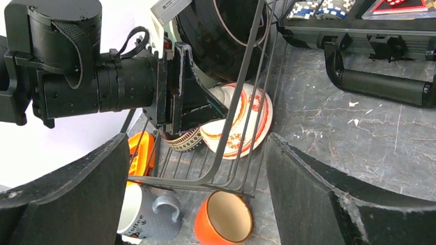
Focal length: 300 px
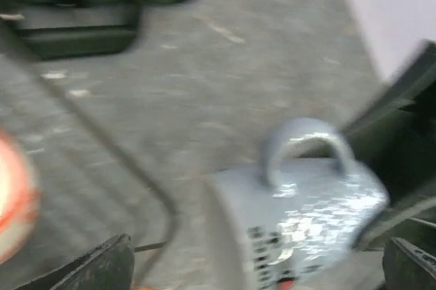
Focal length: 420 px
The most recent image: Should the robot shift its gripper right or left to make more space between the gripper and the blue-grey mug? left
